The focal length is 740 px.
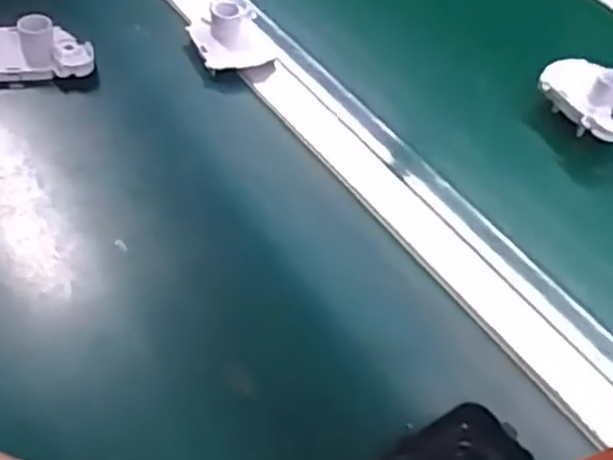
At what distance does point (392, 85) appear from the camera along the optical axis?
109.2cm

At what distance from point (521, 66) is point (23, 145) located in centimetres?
64.0

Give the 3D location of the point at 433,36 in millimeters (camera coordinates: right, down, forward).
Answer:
(182, -277, 1051)

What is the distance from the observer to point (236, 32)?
2.164ft

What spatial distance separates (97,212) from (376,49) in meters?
0.67

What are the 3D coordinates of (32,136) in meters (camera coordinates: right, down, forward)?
(-0.221, -0.075, 0.583)

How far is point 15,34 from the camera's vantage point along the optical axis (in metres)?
0.60

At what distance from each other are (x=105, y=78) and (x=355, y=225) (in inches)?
9.95

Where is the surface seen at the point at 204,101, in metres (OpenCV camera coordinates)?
(-0.086, -0.109, 0.615)

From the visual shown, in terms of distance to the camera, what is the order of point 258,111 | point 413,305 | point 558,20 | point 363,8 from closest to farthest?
point 413,305
point 258,111
point 558,20
point 363,8

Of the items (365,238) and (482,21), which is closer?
(365,238)

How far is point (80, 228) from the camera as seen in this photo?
1.768 feet

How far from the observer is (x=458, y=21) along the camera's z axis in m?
1.01

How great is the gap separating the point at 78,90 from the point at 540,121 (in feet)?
1.33

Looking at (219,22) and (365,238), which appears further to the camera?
(219,22)

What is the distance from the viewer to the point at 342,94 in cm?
67.0

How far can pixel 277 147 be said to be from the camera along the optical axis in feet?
1.90

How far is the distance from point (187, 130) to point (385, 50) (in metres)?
0.58

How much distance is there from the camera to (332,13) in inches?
44.66

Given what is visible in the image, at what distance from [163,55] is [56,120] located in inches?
4.51

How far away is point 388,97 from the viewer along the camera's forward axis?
1095 millimetres

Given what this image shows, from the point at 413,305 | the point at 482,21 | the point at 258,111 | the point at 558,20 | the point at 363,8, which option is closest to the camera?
the point at 413,305

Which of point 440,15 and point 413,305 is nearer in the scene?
point 413,305
